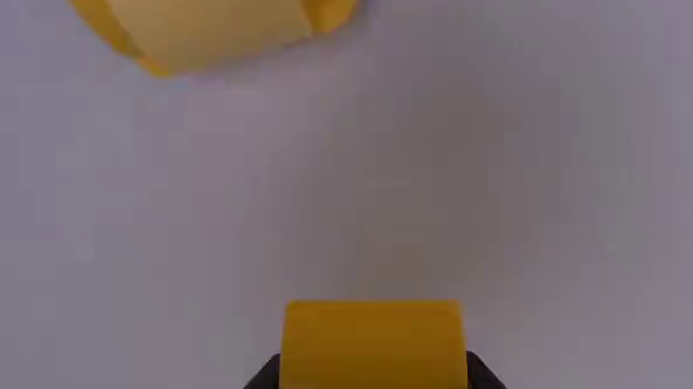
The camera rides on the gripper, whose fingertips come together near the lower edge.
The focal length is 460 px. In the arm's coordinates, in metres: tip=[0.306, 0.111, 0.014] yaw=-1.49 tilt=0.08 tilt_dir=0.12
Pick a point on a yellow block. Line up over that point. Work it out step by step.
Yellow block: pixel (374, 374)
Going straight down, the gripper lands at: (378, 378)
Gap right in the picture ≈ -0.001 m
Gap up in the picture ≈ 0.012 m
Picture right, in the arm's axes = (cos(yaw), sin(yaw)) = (cos(-1.49), sin(-1.49)) = (0.081, -0.997)
Picture up, in the arm's axes = (-sin(yaw), cos(yaw)) = (0.997, 0.081)
Move = gap right · picture right + gap up · picture up = -0.001 · (0.081, -0.997) + 0.012 · (0.997, 0.081) = (0.012, 0.002) m
Target = tip + move = (0.306, 0.111) + (0.012, 0.002) = (0.318, 0.113) m
Distance to move = √(0.012² + 0.002²) = 0.012 m
Lined up to begin with (within 0.02 m)? 0.012 < 0.02, so yes
